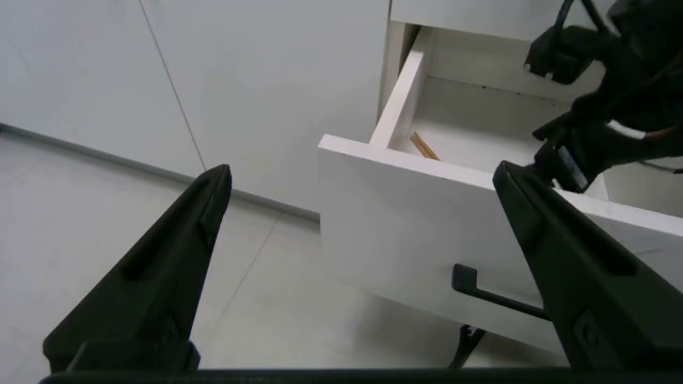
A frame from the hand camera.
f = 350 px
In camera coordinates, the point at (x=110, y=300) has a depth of seven centimetres.
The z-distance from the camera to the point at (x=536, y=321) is thirty-five centimetres.
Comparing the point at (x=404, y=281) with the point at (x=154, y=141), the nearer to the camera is the point at (x=404, y=281).
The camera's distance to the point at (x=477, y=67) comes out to sixty-two centimetres.
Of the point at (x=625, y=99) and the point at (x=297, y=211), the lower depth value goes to the point at (x=625, y=99).
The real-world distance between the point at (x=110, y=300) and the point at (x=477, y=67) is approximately sixty-seven centimetres.
